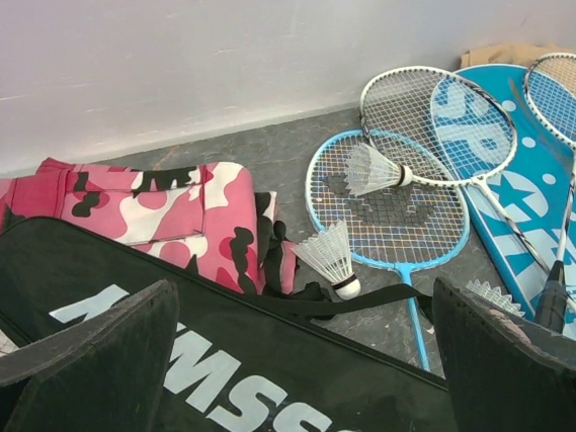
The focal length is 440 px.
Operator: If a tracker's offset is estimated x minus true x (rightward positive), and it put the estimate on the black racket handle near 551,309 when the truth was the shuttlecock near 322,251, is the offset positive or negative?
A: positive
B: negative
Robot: A
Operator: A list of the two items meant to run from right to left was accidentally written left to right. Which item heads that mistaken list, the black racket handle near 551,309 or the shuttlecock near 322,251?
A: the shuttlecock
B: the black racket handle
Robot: A
